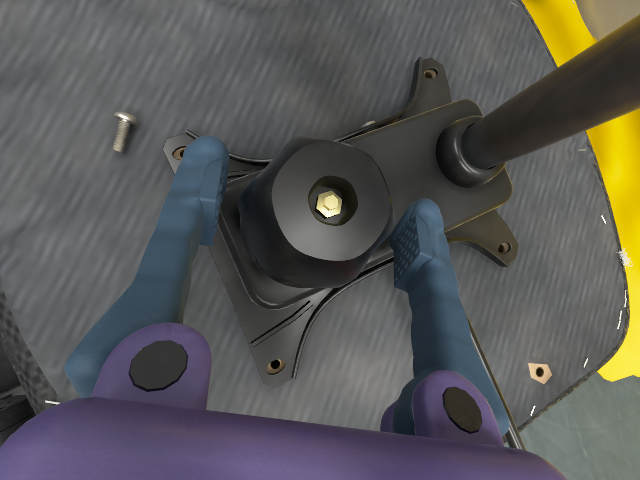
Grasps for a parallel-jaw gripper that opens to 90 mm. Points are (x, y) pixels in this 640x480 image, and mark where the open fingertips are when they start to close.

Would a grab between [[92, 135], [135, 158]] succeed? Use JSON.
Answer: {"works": false, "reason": "slips"}

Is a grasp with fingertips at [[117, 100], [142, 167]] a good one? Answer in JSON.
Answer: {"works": true}

